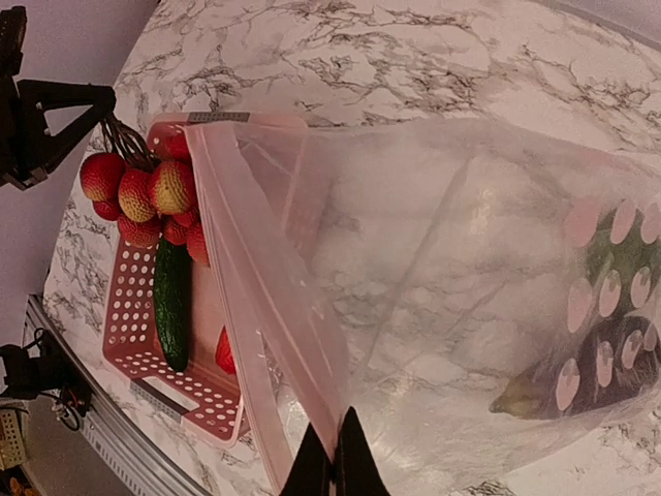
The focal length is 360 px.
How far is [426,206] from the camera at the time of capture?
12.13 inches

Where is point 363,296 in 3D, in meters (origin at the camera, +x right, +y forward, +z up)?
(0.037, 0.313, -0.045)

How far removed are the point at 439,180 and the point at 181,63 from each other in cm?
42.5

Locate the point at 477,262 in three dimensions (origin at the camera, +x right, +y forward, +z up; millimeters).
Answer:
(133, 285, -15)

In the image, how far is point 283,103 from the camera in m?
0.388

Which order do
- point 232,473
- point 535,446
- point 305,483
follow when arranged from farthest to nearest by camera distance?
point 232,473
point 535,446
point 305,483

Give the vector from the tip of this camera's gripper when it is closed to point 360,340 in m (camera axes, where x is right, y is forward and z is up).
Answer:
(0.033, 0.211, -0.032)

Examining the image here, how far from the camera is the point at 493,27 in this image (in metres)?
0.303

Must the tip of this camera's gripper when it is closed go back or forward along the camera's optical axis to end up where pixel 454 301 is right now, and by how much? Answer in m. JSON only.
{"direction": "forward", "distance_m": 0.195}

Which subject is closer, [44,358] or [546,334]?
[546,334]

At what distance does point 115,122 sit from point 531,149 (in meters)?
0.354

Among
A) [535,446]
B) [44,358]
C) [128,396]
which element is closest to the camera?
[535,446]

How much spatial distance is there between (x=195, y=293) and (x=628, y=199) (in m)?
0.461

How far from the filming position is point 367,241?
323mm

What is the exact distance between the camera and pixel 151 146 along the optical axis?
0.366 meters

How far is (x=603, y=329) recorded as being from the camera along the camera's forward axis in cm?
22.9

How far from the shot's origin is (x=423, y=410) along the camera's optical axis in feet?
0.918

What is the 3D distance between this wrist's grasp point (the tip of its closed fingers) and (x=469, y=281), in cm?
23.0

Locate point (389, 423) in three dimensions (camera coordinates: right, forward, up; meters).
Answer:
(0.060, 0.285, -0.158)

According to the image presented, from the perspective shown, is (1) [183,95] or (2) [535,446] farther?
(1) [183,95]

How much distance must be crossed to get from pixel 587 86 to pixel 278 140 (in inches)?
12.60

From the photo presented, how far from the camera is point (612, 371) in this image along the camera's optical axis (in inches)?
8.64

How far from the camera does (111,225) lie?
0.488 metres

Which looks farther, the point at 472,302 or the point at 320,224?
the point at 320,224

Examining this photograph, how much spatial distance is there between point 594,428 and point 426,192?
0.906 ft

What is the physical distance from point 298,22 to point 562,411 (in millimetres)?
516

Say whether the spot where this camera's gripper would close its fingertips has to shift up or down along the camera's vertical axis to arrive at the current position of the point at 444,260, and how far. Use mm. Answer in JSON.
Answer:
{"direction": "up", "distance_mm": 38}
